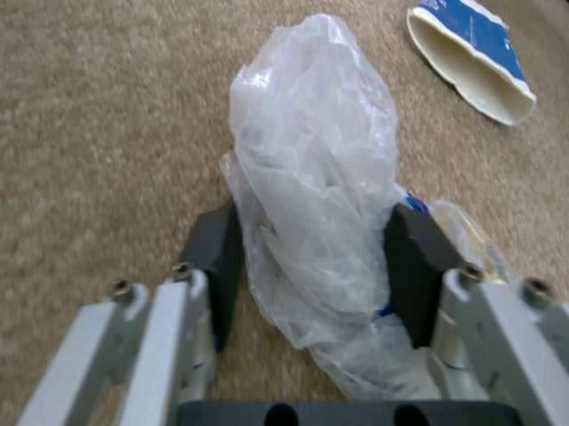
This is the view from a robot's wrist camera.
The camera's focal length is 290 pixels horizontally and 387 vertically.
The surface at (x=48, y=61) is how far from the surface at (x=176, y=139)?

5.5 centimetres.

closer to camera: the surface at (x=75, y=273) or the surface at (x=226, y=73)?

The surface at (x=75, y=273).

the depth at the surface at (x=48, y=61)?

11.6 centimetres.

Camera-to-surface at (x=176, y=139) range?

12.3 centimetres.

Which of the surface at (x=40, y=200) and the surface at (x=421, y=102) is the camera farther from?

The surface at (x=421, y=102).

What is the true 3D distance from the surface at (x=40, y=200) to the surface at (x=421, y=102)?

22.0 centimetres.

